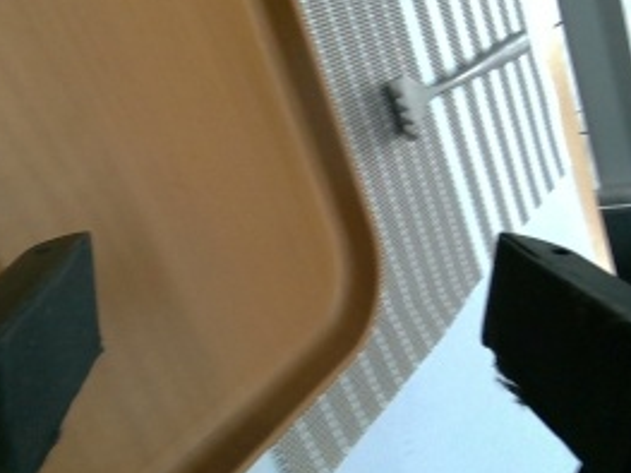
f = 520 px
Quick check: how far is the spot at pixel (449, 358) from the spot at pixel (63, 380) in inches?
distance from the spot at pixel (449, 358) to the spot at pixel (63, 380) is roughly 8.0 in

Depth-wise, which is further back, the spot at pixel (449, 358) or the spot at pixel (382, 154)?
Seen from the camera, of the spot at pixel (449, 358) and the spot at pixel (382, 154) the further one is the spot at pixel (449, 358).

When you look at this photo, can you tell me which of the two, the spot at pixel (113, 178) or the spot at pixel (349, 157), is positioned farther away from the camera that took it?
Comparing the spot at pixel (349, 157) and the spot at pixel (113, 178), the more distant object is the spot at pixel (349, 157).

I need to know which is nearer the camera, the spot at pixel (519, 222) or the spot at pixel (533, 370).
Comparing the spot at pixel (519, 222) with the spot at pixel (533, 370), the nearer to the camera is the spot at pixel (533, 370).

